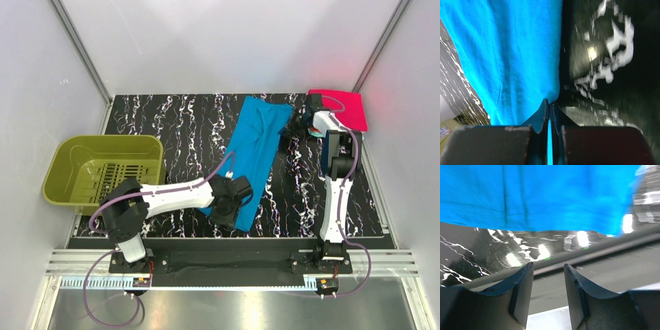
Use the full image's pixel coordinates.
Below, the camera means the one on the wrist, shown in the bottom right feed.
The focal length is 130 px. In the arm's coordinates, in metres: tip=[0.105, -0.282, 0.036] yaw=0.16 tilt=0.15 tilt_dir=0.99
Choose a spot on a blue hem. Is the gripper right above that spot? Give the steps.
Blue hem: at (543, 195)
Where the gripper would land: (546, 245)
Error right in the image ~ -0.002 m
Error up in the image ~ 0.066 m
Image right, in the arm's axes = (cos(yaw), sin(yaw)) = (cos(0.16), sin(0.16)) = (0.987, 0.159)
Image up, in the arm's axes = (-sin(yaw), cos(yaw)) = (-0.159, 0.987)
Move = error right * image right + error up * image up = -0.002 * (0.987, 0.159) + 0.066 * (-0.159, 0.987) = (-0.012, 0.065) m
Goal = tip + move = (0.105, -0.282) + (-0.012, 0.065) = (0.093, -0.217) m
Distance to move = sqrt((-0.012)**2 + 0.065**2) = 0.066 m
Lined up (within 0.02 m)? 0.066 >= 0.02, so no
